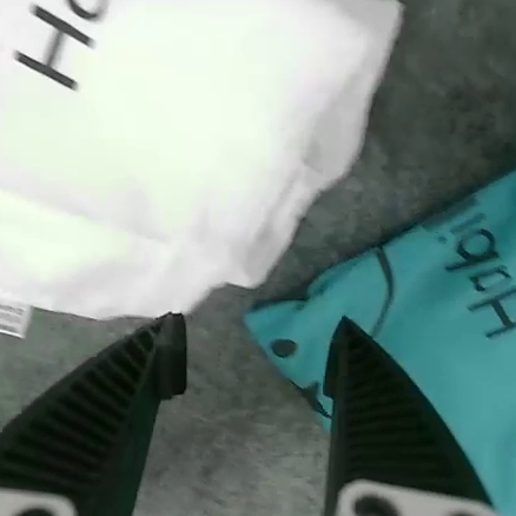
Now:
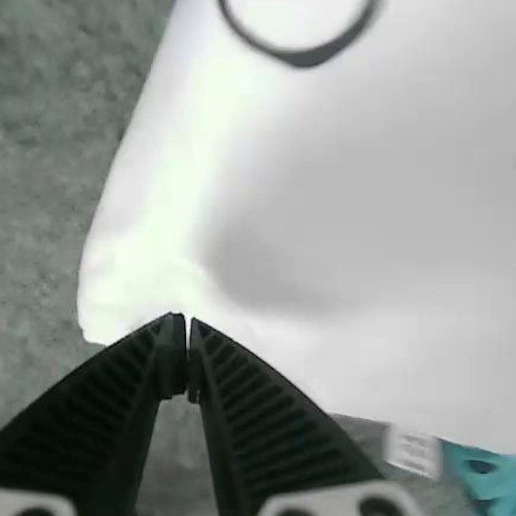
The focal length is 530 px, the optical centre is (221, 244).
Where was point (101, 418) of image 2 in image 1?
on the gripper
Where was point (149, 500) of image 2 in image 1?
hidden
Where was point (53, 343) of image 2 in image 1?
out of view
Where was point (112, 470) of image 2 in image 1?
on the gripper
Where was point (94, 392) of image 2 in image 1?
on the gripper
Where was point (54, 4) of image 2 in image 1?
out of view
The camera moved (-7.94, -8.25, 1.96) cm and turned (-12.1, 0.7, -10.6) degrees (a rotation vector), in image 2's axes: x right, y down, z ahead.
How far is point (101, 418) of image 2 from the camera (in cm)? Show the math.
In image 1: it moves with the camera, so can't triangulate
Depth by eye ≈ 9.5 cm
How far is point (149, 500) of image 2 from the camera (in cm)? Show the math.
In image 1: hidden, so can't triangulate
Depth by eye ≈ 25.9 cm
